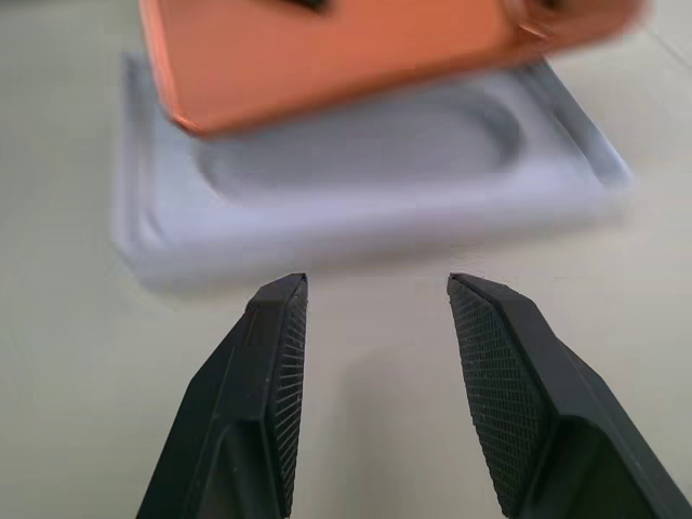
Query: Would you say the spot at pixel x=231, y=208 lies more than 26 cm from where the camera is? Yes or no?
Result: No
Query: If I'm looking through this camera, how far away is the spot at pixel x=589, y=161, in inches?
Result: 7.4 in
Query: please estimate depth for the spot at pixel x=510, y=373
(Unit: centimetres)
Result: 6.6 cm
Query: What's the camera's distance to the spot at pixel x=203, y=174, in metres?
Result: 0.167 m
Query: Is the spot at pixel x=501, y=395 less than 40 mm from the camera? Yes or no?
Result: No
